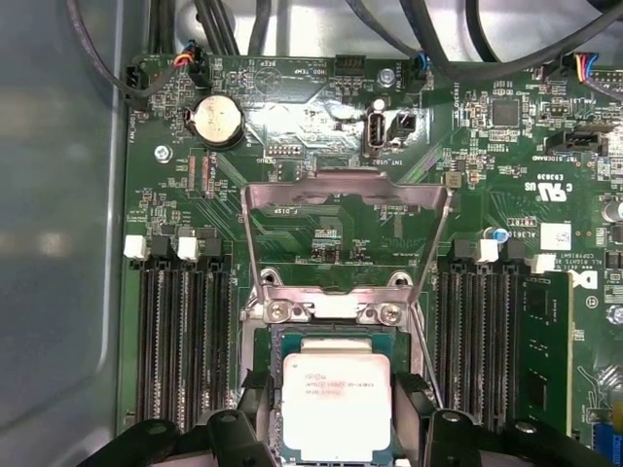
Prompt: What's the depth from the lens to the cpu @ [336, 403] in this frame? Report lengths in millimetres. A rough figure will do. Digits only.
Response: 153

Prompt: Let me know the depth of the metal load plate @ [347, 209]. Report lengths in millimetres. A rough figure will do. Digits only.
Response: 165

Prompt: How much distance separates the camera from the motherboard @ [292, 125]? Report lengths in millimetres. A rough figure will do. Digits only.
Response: 166

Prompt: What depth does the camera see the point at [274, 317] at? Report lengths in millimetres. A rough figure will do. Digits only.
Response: 158

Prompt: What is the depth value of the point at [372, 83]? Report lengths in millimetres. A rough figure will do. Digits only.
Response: 167

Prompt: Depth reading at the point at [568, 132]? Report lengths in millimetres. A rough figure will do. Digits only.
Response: 154

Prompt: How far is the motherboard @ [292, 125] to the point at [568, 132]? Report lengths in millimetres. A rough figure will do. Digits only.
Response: 113

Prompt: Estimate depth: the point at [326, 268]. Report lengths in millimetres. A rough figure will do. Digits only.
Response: 164

